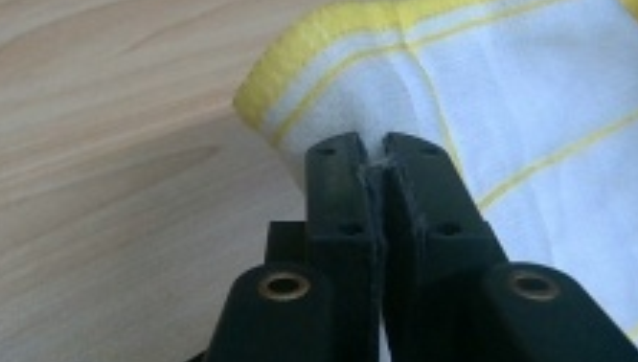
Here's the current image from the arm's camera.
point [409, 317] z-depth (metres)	0.080
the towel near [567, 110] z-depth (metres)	0.138
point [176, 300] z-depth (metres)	0.165
